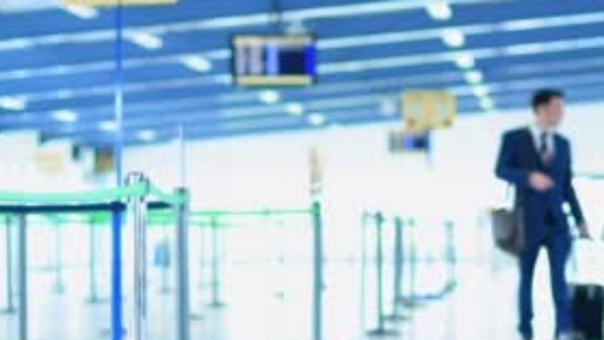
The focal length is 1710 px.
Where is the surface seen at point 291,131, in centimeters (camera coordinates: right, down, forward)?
(-29, -105, 4629)

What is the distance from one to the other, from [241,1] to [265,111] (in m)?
16.9

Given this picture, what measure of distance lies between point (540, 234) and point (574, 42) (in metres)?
22.1

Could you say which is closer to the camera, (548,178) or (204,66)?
(548,178)

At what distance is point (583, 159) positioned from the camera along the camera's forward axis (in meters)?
43.8

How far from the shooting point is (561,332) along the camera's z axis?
10.5 m

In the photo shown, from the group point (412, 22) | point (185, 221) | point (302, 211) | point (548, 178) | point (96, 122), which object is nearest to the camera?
point (185, 221)

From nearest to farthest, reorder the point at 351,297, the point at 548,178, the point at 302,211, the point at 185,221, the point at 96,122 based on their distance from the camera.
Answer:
the point at 185,221 → the point at 548,178 → the point at 302,211 → the point at 351,297 → the point at 96,122

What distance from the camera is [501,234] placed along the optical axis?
10402 millimetres

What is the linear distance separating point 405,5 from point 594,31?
777cm

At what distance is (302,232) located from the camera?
44.5 m

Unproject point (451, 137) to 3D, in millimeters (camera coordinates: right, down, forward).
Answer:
(3981, -865, 45496)

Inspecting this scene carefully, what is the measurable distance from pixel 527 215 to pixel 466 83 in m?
27.0

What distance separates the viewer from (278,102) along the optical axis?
129ft

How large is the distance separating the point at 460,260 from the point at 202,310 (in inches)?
1154

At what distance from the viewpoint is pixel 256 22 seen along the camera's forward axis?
28234mm

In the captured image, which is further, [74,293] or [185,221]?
[74,293]

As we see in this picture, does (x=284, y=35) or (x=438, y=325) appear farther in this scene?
(x=284, y=35)

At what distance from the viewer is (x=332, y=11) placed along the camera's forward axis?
79.2ft

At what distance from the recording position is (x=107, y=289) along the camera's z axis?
2499cm

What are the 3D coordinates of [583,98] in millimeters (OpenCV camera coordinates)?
(7185, -1824, 43452)

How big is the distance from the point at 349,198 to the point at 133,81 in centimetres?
1471

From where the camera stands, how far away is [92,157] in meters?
47.1
